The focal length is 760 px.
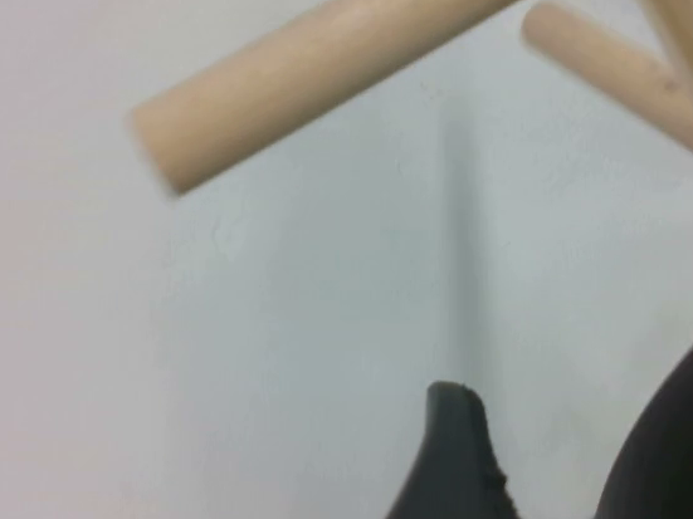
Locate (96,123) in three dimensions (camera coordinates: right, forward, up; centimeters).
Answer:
(-6.1, 19.0, 3.3)

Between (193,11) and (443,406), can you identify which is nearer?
(443,406)

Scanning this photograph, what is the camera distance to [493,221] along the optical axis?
0.733 ft

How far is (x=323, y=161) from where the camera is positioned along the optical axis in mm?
207

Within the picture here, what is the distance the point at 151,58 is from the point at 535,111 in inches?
4.18

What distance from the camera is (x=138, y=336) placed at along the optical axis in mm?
202

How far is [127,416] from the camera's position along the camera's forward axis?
0.206 m

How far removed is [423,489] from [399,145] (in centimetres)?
14.2

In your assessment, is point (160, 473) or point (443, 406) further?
point (160, 473)

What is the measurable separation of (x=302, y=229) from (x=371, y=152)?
28mm

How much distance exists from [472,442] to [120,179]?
5.18 inches

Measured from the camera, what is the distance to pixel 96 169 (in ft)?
0.629

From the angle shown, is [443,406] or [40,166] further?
[40,166]

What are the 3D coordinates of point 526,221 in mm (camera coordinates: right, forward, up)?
(53, 226, 11)

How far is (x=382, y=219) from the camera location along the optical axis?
0.703 feet

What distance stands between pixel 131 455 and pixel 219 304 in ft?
0.158

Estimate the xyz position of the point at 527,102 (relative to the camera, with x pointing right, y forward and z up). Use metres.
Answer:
(0.052, 0.219, 0.045)

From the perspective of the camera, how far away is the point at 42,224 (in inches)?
7.50

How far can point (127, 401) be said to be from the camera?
0.205 metres

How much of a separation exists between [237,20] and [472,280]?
98mm

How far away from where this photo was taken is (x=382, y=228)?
0.215 metres
